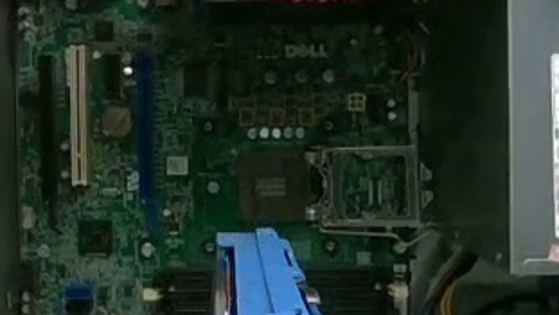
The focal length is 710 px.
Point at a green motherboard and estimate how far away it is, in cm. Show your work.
Pixel: (177, 126)
Edges: (22, 182), (417, 182)
Apparent size = 417 − 22 = 395 px
Actual size ≈ 24.2 cm
Depth = focal length × actual size / apparent size = 710 × 24.2 / 395 = 43.5 cm
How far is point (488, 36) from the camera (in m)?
0.322
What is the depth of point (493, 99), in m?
0.316
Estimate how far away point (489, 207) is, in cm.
32.4
